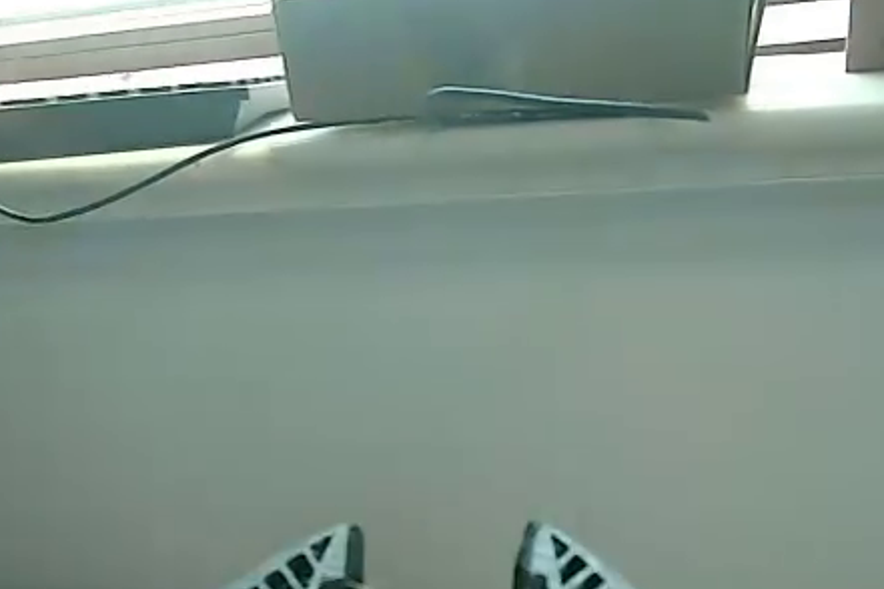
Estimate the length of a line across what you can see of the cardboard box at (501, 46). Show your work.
Real span: about 17.8 cm
Edge pixels: (287, 70), (761, 17)
Apparent span = sqrt((761 - 287)^2 + (70 - 17)^2) = 477 px
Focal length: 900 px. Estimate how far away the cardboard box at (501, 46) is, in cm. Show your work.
Distance = focal length * real span / apparent span = 900 * 17.8 / 477 = 33.6 cm
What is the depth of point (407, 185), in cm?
36.5
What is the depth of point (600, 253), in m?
0.381
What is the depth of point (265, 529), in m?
0.497
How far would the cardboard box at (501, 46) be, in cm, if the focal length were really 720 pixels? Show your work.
Distance = focal length * real span / apparent span = 720 * 17.8 / 477 = 26.9 cm
